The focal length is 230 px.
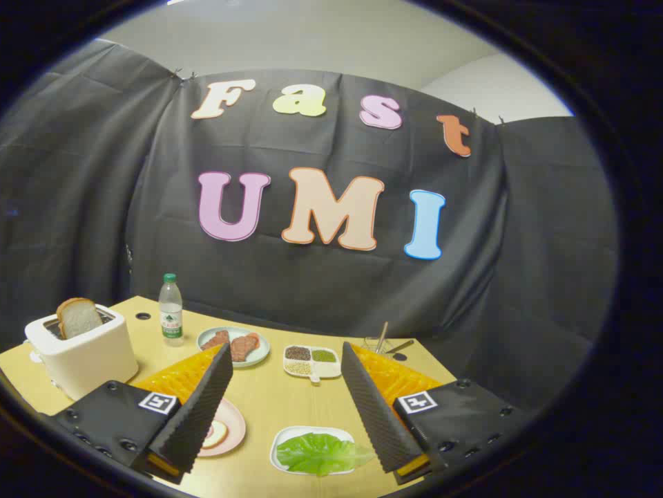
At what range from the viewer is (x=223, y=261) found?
2.736ft

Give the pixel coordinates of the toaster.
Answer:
[85,348]

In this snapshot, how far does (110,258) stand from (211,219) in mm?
520

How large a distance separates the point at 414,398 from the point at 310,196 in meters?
0.864

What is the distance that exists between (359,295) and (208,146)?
3.266 ft

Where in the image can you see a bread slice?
(77, 317)

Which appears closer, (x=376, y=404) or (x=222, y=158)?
(x=376, y=404)

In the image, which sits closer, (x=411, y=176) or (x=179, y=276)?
(x=179, y=276)

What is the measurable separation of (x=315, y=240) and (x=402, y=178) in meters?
0.493

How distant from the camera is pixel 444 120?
94.6 cm

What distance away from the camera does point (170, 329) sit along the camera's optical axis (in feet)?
1.441

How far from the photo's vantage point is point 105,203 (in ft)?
1.850

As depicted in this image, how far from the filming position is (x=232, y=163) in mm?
825

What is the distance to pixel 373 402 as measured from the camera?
77mm

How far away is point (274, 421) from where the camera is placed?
29.5 cm

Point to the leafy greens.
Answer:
[322, 454]

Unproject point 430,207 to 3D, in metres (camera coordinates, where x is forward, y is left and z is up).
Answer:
(0.924, -0.444, 0.211)

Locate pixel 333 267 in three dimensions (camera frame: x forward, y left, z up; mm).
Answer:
(887, -11, -82)

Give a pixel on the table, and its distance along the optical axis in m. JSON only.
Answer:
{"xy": [260, 395], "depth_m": 0.371}

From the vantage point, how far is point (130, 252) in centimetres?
70.9

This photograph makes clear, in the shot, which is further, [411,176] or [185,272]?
[411,176]
